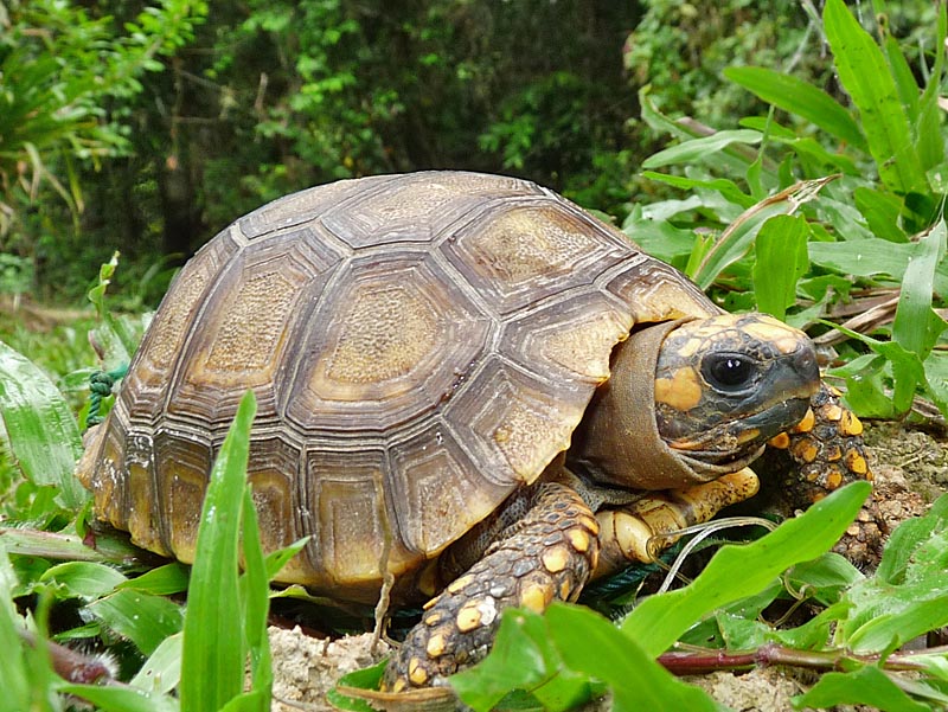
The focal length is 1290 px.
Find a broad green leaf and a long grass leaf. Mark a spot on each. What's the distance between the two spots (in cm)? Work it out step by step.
Broad green leaf: pixel (743, 570), depth: about 49.4 cm
Long grass leaf: pixel (218, 579), depth: about 48.7 cm
Gap in the image plane: about 20.0 cm
Depth gap = 49.4 - 48.7 = 0.7 cm
Straight-line distance = sqrt(gap in the image plane^2 + depth gap^2) = sqrt(20.0^2 + 0.7^2) = 20.0 cm
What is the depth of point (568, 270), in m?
0.644
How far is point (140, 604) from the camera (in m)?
0.599
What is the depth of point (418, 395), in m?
0.602
